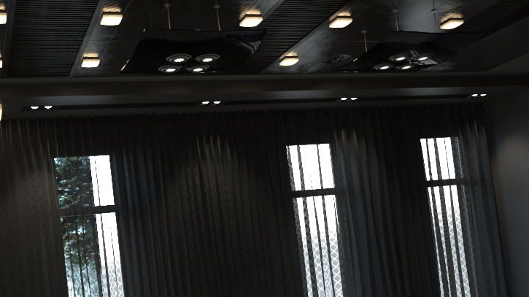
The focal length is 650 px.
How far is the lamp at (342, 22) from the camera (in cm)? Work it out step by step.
Opposite edges: (330, 22), (351, 21)
Actual span ≈ 20.6 cm
Span in the image = √((351 - 330)² + (22 - 21)²) = 21 px
Distance = focal length · actual span / span in the image = 650 · 20.6 / 21 = 637.6 cm
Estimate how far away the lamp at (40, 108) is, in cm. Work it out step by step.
Opposite edges: (22, 108), (58, 107)
Actual span ≈ 41.5 cm
Span in the image = √((58 - 22)² + (108 - 107)²) = 36 px
Distance = focal length · actual span / span in the image = 650 · 41.5 / 36 = 749.3 cm
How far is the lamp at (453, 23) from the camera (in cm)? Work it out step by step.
Opposite edges: (441, 24), (462, 23)
Actual span ≈ 22.1 cm
Span in the image = √((462 - 441)² + (24 - 23)²) = 21 px
Distance = focal length · actual span / span in the image = 650 · 22.1 / 21 = 684.0 cm
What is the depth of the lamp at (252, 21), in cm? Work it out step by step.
Opposite edges: (241, 20), (262, 20)
Actual span ≈ 19.1 cm
Span in the image = 262 - 241 = 21 px
Distance = focal length · actual span / span in the image = 650 · 19.1 / 21 = 591.2 cm
